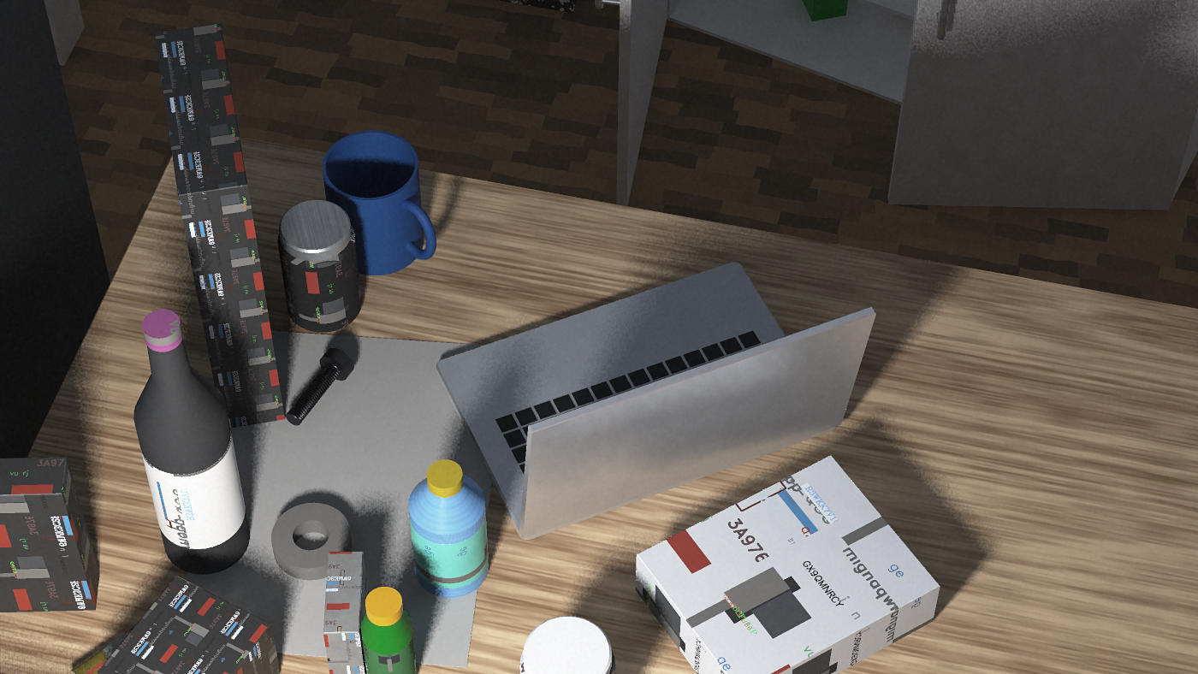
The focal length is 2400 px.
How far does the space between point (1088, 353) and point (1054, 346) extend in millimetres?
32

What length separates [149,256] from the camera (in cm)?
234.3

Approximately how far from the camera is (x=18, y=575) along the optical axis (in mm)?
2040

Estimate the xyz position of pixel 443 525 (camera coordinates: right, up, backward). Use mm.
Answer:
(-130, -158, -2018)

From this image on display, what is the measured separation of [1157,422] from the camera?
7.290 ft

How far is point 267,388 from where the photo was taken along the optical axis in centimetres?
217.7

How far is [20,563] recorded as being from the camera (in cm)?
202.6

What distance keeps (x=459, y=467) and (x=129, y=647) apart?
30.7 centimetres

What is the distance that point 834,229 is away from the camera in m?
3.22

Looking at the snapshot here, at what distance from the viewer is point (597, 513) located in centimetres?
214.8

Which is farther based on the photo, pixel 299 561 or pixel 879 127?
pixel 879 127

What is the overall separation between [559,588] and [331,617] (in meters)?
0.22

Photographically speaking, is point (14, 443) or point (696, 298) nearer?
point (696, 298)

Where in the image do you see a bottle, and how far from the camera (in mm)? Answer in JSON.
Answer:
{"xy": [448, 531], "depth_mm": 2020}

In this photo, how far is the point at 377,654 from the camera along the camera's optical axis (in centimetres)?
198.3

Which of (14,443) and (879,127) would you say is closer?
(14,443)

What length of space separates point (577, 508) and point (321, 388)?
0.28 meters

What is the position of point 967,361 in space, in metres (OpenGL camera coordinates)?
(0.347, -0.023, -2.267)
